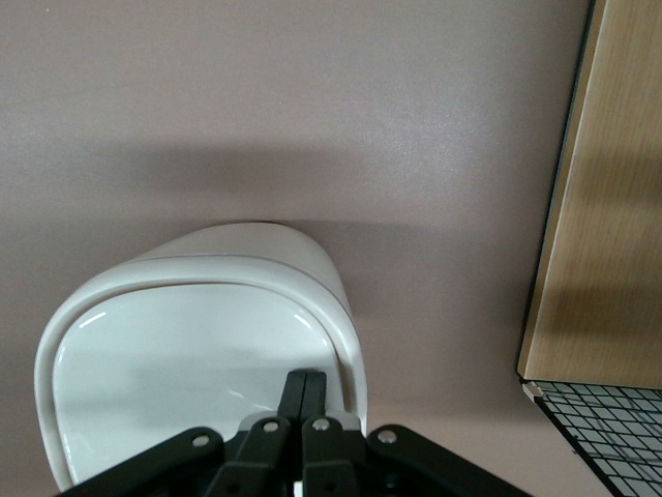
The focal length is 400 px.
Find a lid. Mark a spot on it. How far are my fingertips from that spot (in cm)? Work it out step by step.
Where the fingertips would meet: at (310, 386), depth ≈ 15.5 cm
Lid: at (155, 362), depth ≈ 15.3 cm
Ahead = object depth - fingertip depth = 15.3 - 15.5 = -0.2 cm
Right of the fingertips ≈ -6.0 cm
Down from the fingertips ≈ -0.9 cm
Distance = √(ahead² + right² + down²) = √((-0.2)² + (-6.0)² + (-0.9)²) = 6.1 cm
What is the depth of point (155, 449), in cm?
10.0
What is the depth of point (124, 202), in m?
0.276
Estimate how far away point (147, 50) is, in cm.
25.5
